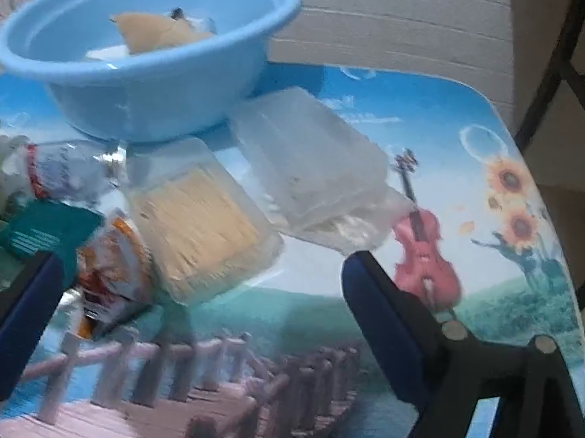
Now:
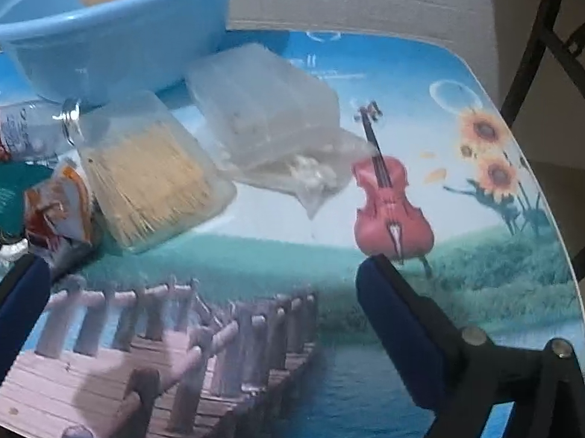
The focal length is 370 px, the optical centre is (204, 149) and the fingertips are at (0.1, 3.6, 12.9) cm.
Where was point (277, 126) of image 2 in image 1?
[333, 191]
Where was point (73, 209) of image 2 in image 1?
[132, 270]
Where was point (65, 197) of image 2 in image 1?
[123, 258]
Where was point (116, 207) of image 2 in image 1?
[169, 261]
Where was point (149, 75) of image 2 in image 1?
[191, 116]
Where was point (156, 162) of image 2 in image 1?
[207, 215]
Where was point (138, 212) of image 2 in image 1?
[191, 266]
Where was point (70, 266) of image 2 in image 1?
[124, 318]
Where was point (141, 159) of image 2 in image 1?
[191, 210]
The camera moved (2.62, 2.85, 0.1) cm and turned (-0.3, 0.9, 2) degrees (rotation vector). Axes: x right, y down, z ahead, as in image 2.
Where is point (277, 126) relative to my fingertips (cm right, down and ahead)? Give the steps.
In image 1: (333, 191)
Lens distortion: small
Corrected for the turn = (333, 191) rotated by (0.3, -0.9, -2) degrees = (328, 184)
Parallax in y = 184 - 126 = 58 px
Pixels from centre = 184 - 149 = 35 px
Depth = (focal length * move down - pixels from centre * move ahead) / parallax = (370 * 2.85 - 35 * 0.1) / 58 = (1054.5 - 3.5) / 58 = 1051 / 58 = 18.1 cm
Right of the camera = (x - centre x) * depth / focal length = (277 - 204) * 18.1 / 370 = 3.6 cm
Down from the camera = (y - centre y) * depth / focal length = (126 - 149) * 18.1 / 370 = -1.1 cm
From the fingertips = (right, down, depth) - fingertips = (3.6, -1.1, 18.1) - (0.1, 3.6, 12.9) = (3.5, -4.7, 5.2) cm
Between the fingers? no
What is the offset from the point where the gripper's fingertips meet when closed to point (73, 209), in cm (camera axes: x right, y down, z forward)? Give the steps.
In image 1: (132, 270)
Lens distortion: small
Corrected for the turn = (132, 270) rotated by (0.3, -0.9, -2) degrees = (130, 271)
Parallax in y = 271 - 209 = 62 px
Pixels from centre = 271 - 149 = 122 px
Depth = (focal length * move down - pixels from centre * move ahead) / parallax = (370 * 2.85 - 122 * 0.1) / 62 = (1054.5 - 12.2) / 62 = 1042.3 / 62 = 16.8 cm
Right of the camera ~ -6.3 cm
Down from the camera ~ 2.9 cm
From the fingertips = (right, down, depth) - fingertips = (-6.3, 2.9, 16.8) - (0.1, 3.6, 12.9) = (-6.4, -0.7, 3.9) cm
Between the fingers? no
